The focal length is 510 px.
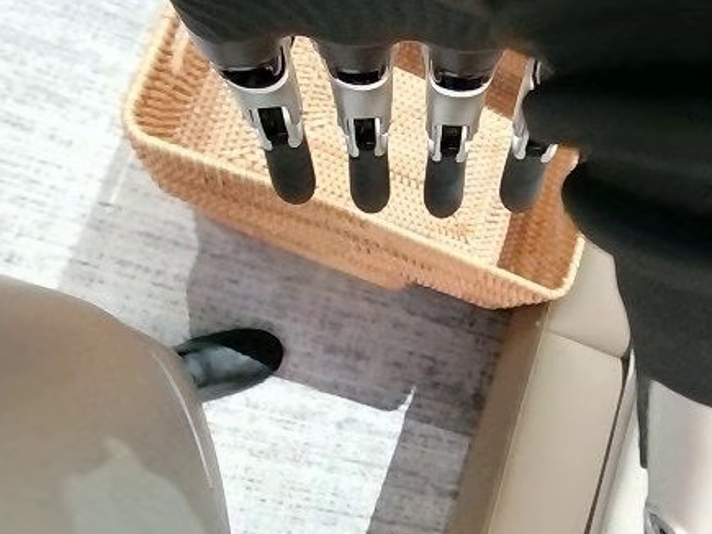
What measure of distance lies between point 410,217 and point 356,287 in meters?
0.139

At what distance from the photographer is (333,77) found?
145 mm

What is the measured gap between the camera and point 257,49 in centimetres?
10.9

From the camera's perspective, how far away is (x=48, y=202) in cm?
58.2

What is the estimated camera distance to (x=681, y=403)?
60mm

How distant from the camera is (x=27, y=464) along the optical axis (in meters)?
0.104

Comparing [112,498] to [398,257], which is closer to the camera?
[112,498]

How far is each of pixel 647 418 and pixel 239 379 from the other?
0.516 metres

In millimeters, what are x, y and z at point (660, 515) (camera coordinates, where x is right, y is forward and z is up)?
(45, 69, -37)

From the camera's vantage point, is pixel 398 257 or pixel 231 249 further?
pixel 231 249

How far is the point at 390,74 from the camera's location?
14.8 cm

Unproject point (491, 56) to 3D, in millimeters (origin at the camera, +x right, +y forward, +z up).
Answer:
(30, 113, 45)

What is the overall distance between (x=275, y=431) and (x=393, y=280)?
0.707 feet

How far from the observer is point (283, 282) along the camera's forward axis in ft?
1.987

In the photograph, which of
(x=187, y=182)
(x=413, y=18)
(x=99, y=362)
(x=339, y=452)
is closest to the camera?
(x=413, y=18)

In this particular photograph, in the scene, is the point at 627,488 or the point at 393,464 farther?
the point at 393,464

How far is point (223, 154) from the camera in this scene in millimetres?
498

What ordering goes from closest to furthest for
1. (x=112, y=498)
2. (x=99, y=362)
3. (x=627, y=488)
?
1. (x=112, y=498)
2. (x=99, y=362)
3. (x=627, y=488)

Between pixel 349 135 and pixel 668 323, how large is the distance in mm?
128

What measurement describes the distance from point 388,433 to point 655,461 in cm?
54.9

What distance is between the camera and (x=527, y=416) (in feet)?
1.347

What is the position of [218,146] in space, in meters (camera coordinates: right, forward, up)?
(-0.126, 0.499, 0.110)

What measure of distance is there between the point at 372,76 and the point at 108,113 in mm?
558
